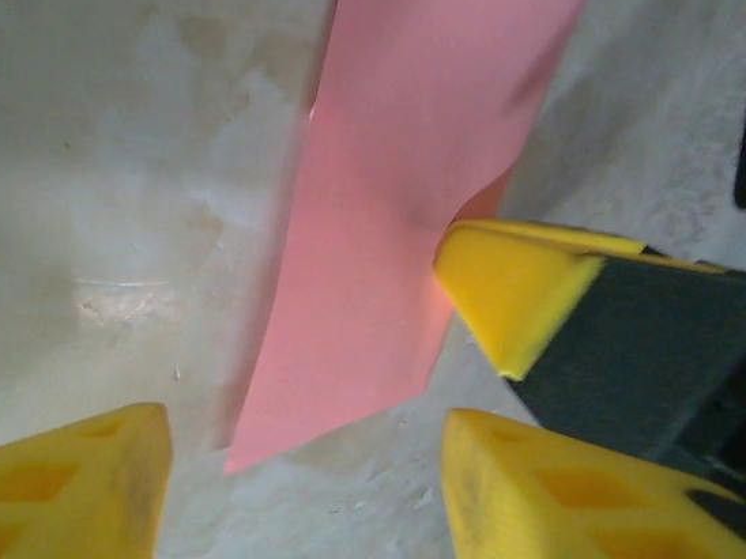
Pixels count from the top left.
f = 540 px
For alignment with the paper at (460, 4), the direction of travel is right.
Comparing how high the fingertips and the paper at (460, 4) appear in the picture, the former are lower.
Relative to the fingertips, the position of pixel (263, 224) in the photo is higher.
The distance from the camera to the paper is 5.3 inches.
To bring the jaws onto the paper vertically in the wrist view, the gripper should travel 2.6 inches up.
